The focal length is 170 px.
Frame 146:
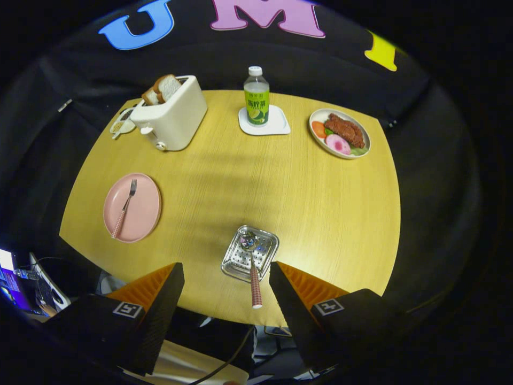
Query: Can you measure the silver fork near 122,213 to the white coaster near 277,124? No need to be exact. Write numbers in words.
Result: five hundred sixteen millimetres
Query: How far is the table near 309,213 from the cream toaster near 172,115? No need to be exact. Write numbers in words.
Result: four hundred seven millimetres
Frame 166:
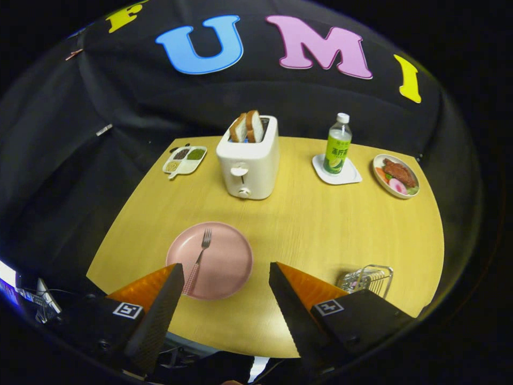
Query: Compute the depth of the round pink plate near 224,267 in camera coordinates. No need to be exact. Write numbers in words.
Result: three hundred thirty-five millimetres
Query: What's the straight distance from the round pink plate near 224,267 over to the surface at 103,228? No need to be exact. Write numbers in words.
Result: eight hundred eighty-nine millimetres
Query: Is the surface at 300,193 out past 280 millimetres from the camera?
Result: yes
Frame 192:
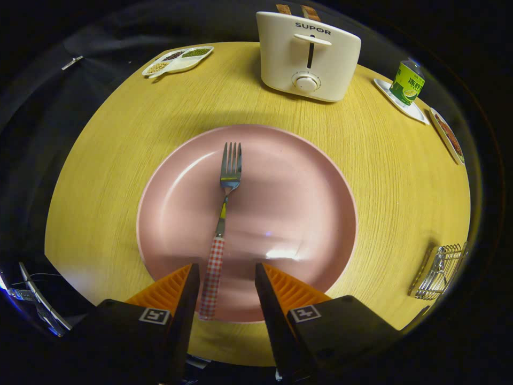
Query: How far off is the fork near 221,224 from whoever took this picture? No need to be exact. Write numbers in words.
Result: one hundred forty-five millimetres
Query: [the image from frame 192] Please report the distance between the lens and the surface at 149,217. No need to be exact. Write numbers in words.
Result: one hundred forty-one millimetres
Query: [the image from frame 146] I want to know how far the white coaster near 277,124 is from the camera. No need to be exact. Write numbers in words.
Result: four hundred seventy-one millimetres
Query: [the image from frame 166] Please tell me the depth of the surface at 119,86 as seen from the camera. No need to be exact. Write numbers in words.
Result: five hundred nine millimetres
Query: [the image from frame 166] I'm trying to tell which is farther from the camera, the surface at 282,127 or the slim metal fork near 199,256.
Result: the surface at 282,127
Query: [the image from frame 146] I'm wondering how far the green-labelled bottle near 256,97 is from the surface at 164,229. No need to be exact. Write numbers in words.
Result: four hundred twenty-three millimetres
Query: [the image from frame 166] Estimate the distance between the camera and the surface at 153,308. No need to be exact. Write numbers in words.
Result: sixty-two millimetres
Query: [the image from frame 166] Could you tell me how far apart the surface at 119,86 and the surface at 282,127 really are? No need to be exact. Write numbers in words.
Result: eight hundred fifty-seven millimetres
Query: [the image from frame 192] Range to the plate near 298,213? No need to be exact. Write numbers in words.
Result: one hundred sixty millimetres
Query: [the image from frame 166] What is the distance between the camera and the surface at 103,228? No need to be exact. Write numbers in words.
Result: seven hundred three millimetres
